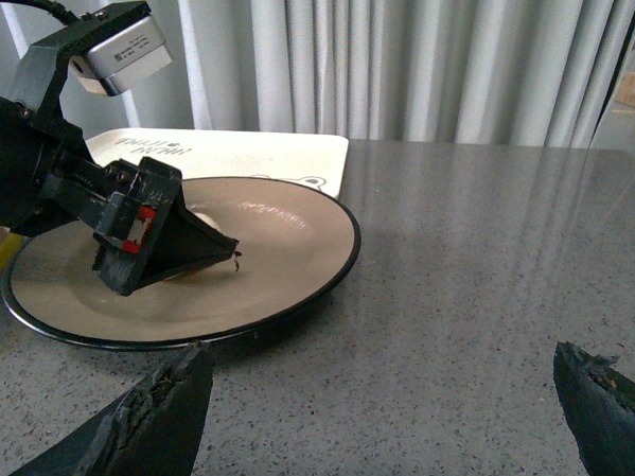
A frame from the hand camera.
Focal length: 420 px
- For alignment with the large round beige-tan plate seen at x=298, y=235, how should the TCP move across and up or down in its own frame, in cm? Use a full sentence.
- To line the gripper up with the large round beige-tan plate seen at x=298, y=235 in its own frame, it should move 4.1cm to the left and 7.9cm down.
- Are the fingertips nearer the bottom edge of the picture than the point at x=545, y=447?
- No.
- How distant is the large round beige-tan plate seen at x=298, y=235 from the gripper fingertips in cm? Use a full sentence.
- The large round beige-tan plate is located 23.5cm from the end effector's fingertips.
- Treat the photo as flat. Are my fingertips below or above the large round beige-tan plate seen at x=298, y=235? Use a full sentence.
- The fingertips appear below the large round beige-tan plate seen at x=298, y=235 in the photo.
